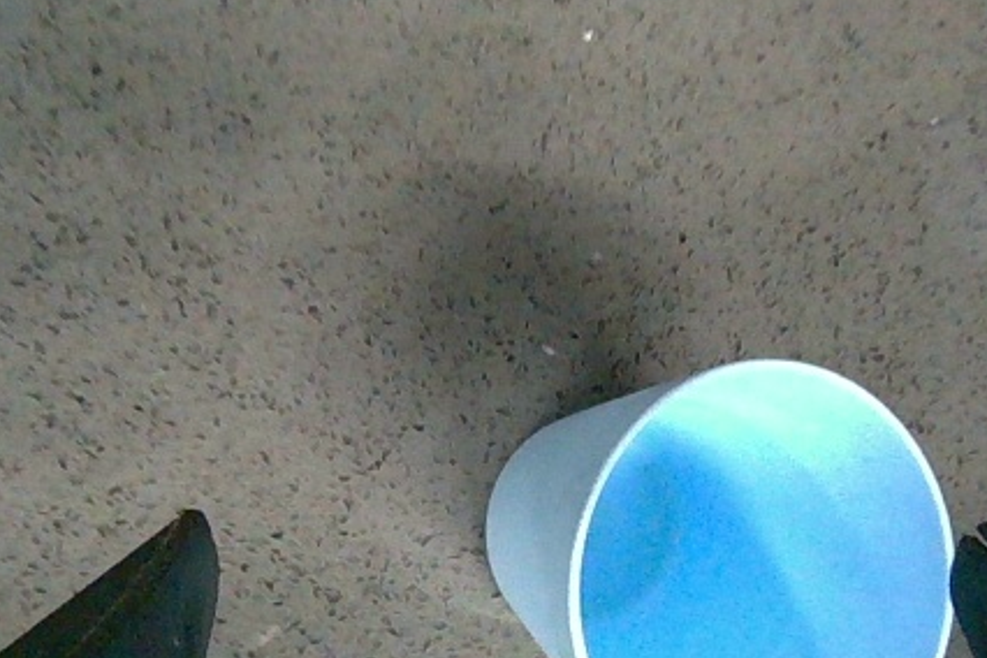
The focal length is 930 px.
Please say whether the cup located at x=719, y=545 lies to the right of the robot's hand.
Yes.

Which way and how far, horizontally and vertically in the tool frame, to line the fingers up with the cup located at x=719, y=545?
Right 44 mm, down 79 mm.

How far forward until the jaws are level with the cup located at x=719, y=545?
90 mm.

